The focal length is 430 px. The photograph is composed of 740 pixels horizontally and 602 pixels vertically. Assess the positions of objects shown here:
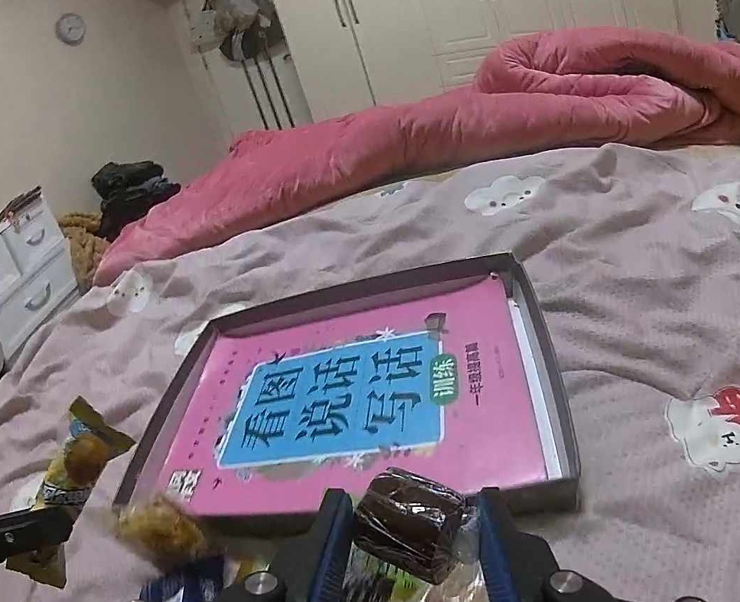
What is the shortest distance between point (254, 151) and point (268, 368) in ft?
2.818

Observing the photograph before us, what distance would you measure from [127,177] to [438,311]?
7.242 feet

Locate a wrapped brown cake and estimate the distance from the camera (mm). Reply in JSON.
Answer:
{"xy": [410, 524], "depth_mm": 102}

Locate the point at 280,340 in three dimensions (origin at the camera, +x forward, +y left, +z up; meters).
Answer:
(0.399, 0.084, -0.035)

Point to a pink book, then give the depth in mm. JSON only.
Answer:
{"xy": [364, 404], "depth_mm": 292}

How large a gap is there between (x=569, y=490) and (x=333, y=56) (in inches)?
106.68

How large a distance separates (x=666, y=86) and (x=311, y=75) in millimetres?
2215

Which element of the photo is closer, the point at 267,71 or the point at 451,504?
the point at 451,504

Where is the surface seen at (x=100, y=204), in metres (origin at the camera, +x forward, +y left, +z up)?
(2.007, 1.469, 0.597)

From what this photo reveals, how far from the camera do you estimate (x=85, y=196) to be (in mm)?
1914

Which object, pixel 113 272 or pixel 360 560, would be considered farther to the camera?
pixel 113 272

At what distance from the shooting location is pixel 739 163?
0.384 meters

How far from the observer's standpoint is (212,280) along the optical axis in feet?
1.745

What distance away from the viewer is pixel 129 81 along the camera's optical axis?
2270 mm

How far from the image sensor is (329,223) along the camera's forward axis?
56.0cm

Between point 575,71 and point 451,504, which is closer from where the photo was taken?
point 451,504

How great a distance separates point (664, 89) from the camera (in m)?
0.642

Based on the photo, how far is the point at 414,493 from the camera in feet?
0.354

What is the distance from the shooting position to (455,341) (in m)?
0.318
